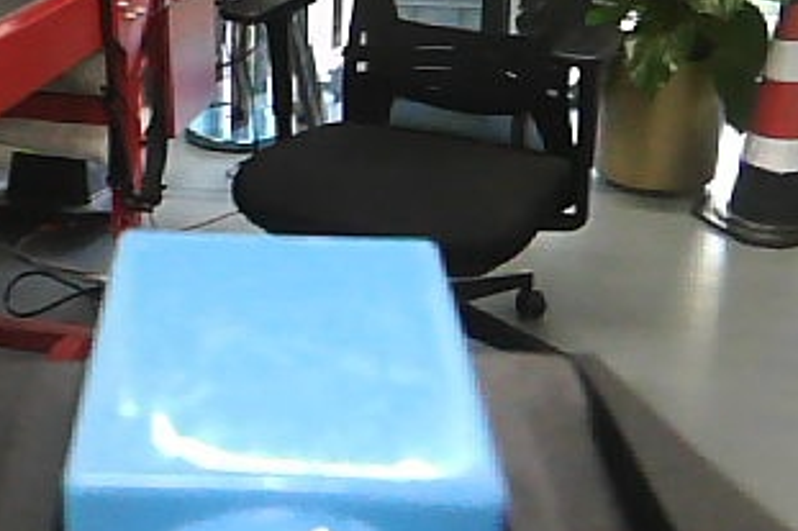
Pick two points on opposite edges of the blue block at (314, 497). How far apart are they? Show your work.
Real size ≈ 2.8 cm
Opposite edges: (65, 497), (506, 497)
Size in pixels = 506 - 65 = 441 px
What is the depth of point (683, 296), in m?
2.461
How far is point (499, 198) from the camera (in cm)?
193.7
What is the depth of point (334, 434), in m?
0.085
